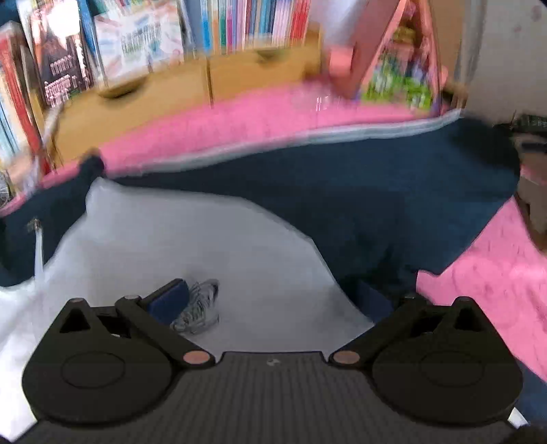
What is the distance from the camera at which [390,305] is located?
0.094 meters

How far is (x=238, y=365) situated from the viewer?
0.188 feet

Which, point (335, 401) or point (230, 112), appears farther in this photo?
point (230, 112)

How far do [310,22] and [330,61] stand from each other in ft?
0.478

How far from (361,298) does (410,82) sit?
383mm

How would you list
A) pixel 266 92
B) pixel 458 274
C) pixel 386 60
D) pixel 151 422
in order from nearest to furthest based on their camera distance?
pixel 151 422
pixel 458 274
pixel 386 60
pixel 266 92

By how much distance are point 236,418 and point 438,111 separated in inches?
19.16

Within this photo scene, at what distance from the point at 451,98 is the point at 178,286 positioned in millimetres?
561

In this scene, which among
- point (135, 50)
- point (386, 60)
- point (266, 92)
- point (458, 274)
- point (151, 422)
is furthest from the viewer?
point (266, 92)

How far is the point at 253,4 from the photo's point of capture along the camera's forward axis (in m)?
0.323

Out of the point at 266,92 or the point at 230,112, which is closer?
the point at 230,112

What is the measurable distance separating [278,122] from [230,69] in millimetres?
138

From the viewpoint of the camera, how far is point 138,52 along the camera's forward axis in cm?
24.4

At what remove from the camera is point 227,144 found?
0.265 meters

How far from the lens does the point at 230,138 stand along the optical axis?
0.901 ft

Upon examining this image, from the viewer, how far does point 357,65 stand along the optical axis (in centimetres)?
32.0

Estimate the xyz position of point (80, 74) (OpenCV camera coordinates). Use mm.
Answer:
(-255, -196, 224)

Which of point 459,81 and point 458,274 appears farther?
point 459,81

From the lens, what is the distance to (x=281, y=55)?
1.239 ft

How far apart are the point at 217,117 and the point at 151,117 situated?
0.315 feet

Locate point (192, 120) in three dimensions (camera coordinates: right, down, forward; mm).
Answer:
(-107, -136, 313)

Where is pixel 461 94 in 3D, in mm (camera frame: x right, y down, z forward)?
(379, -258, 362)

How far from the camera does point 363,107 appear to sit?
33.4cm
